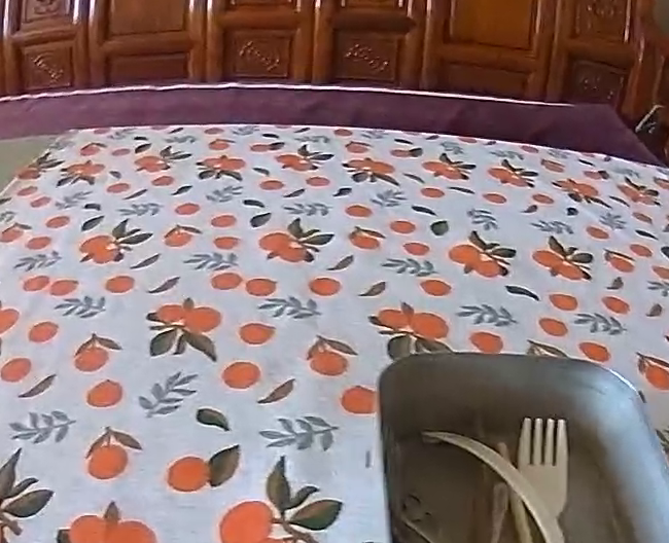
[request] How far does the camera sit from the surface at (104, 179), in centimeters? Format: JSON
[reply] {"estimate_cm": 57.1}
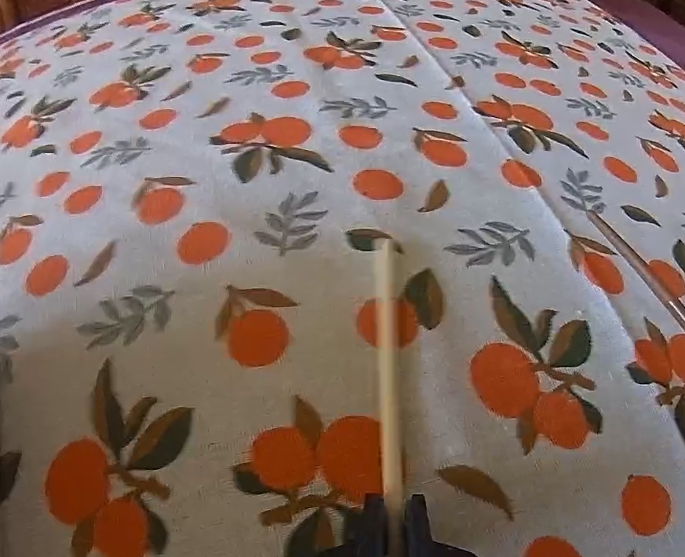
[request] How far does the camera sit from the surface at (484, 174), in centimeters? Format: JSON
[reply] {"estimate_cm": 21.4}
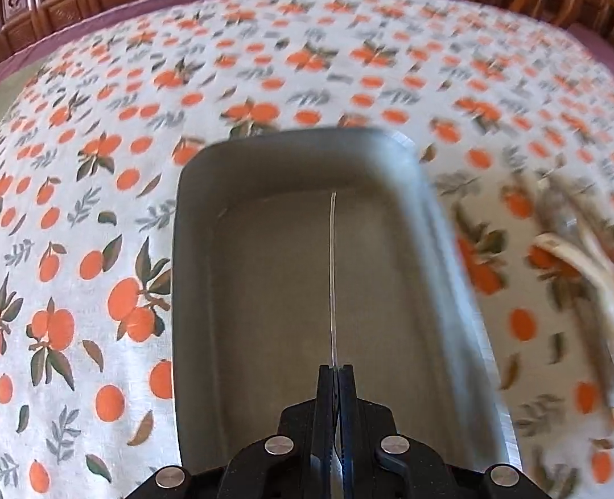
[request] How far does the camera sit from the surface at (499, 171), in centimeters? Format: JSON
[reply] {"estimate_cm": 24.2}
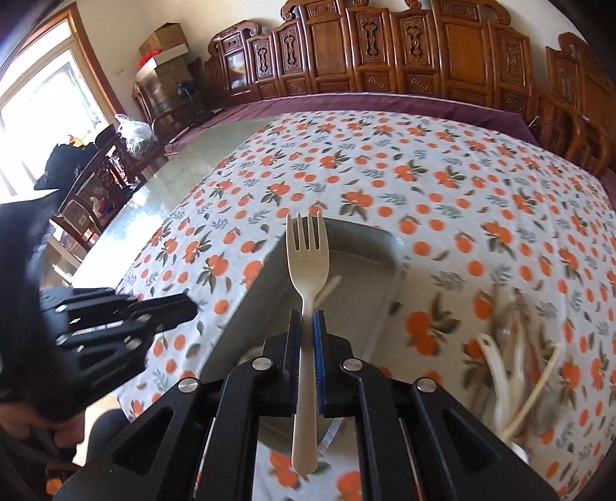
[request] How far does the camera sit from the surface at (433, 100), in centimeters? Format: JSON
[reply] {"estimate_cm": 76.9}
